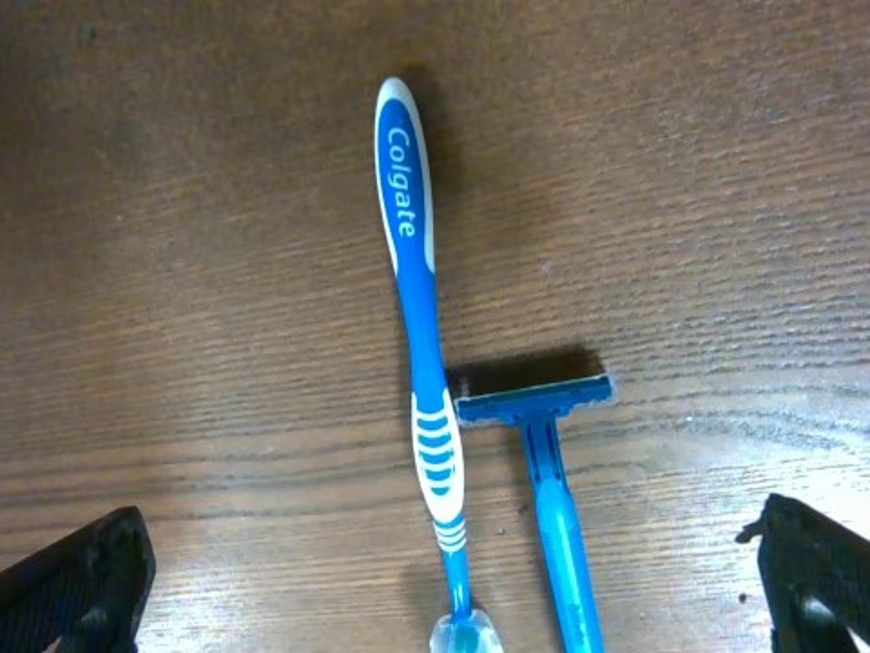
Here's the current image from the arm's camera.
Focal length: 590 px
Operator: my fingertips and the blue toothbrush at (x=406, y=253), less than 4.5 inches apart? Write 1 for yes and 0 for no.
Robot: 1
